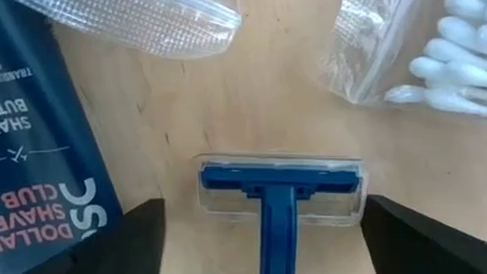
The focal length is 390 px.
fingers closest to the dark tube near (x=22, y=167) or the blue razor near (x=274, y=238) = The blue razor
